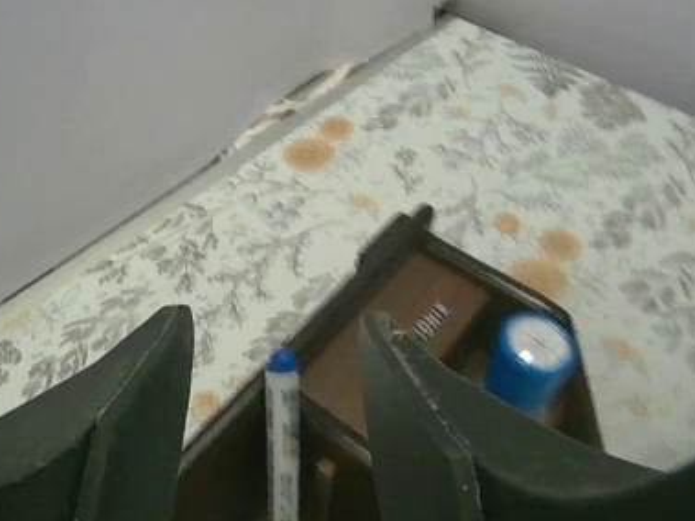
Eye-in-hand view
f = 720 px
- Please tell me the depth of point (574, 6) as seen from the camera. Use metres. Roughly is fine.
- That's 0.68m.
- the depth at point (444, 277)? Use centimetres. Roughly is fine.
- The camera is 32cm from point (444, 277).
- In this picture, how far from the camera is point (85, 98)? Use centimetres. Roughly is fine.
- Roughly 47cm from the viewpoint.
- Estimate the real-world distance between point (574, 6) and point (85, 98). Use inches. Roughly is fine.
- My estimate is 18in.
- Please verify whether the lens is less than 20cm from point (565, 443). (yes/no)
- yes
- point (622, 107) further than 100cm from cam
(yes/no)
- no
